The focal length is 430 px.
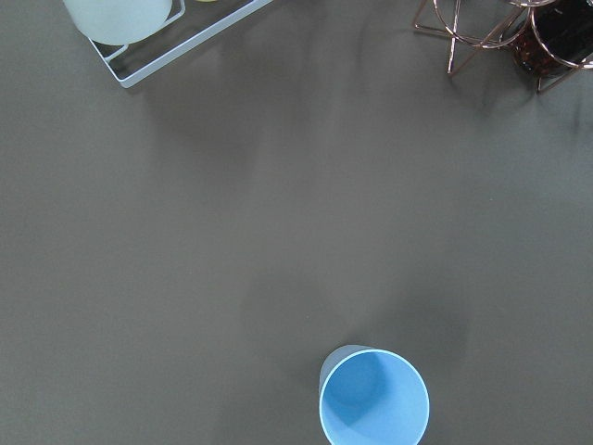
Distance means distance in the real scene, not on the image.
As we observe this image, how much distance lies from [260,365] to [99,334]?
0.459ft

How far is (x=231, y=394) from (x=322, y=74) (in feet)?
0.98

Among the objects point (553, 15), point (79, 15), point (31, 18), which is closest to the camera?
point (79, 15)

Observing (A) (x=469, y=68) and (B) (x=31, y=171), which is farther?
(A) (x=469, y=68)

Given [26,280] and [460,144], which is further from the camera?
[460,144]

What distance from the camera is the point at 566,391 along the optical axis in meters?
0.39

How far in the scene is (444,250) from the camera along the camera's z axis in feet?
1.29

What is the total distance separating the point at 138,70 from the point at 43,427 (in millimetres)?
318

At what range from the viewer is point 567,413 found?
1.265 ft

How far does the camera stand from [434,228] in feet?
1.30

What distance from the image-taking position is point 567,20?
1.173 feet

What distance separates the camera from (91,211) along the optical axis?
14.86 inches

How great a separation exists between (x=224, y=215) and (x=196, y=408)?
16.6cm

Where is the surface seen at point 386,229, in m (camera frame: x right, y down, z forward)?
(0.082, 0.004, 0.393)

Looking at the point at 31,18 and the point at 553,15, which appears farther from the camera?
the point at 31,18

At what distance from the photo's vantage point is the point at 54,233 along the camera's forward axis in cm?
37.3

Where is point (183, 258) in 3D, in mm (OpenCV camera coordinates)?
(-99, 29, 379)

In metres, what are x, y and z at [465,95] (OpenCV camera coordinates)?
(0.162, -0.125, 0.413)

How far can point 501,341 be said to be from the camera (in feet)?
1.28

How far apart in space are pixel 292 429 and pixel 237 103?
0.29m

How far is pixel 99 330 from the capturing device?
367 millimetres

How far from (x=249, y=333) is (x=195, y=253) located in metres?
0.08

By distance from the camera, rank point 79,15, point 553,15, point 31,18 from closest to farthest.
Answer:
point 79,15 < point 553,15 < point 31,18
